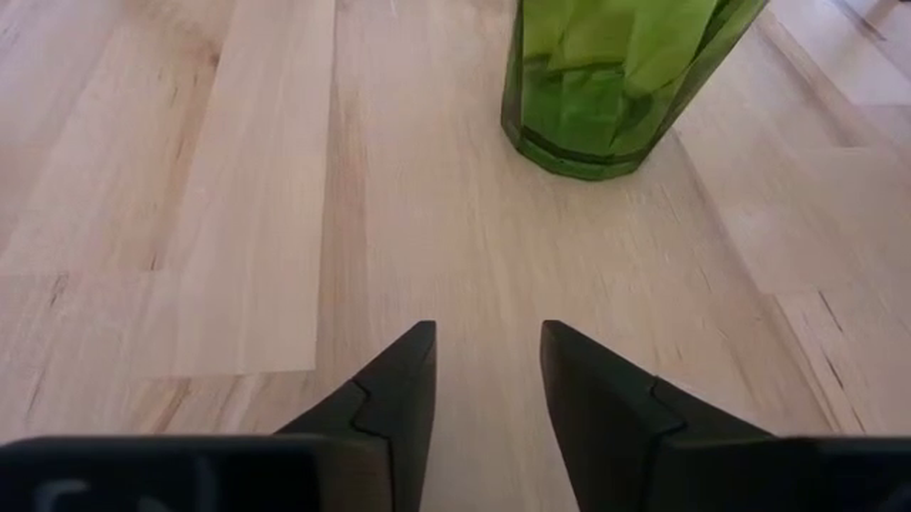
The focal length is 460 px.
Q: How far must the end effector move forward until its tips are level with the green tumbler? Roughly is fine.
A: 2 in.
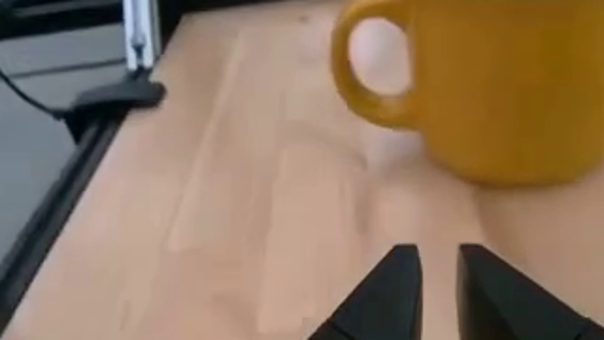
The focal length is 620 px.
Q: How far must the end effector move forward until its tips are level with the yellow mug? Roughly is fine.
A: 6 in.
